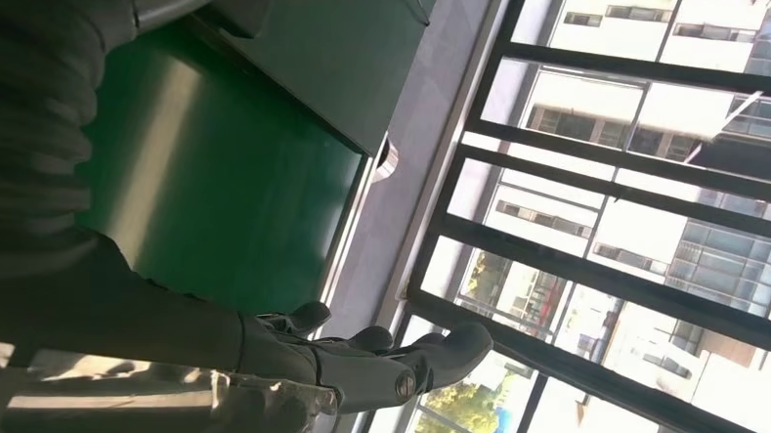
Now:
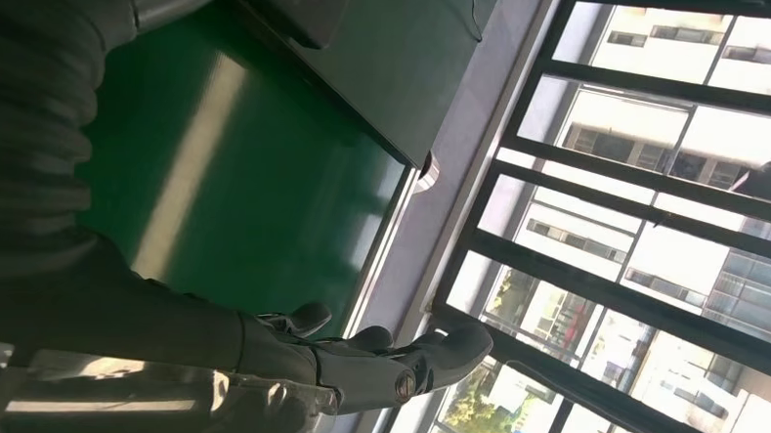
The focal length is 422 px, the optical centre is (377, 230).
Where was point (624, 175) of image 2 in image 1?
[586, 153]
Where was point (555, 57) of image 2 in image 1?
[514, 39]
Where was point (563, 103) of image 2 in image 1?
[524, 85]
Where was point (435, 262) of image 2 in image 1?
[408, 249]
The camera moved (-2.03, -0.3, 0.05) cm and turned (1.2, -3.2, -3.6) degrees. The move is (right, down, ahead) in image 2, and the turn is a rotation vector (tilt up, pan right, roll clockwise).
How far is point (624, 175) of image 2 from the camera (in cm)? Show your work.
In image 1: (586, 153)
Lens distortion: small
Corrected for the turn = (586, 153) rotated by (-1.2, 3.2, 3.6) degrees = (620, 174)
Disparity in x = 620 - 624 = -4 px, too small to triangulate
Estimated depth ~ 208.0 cm
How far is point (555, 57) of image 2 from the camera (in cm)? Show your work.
In image 1: (514, 39)
Lens distortion: small
Corrected for the turn = (514, 39) rotated by (-1.2, 3.2, 3.6) degrees = (551, 56)
Disparity in x = 551 - 555 = -4 px, too small to triangulate
Estimated depth ~ 222.1 cm
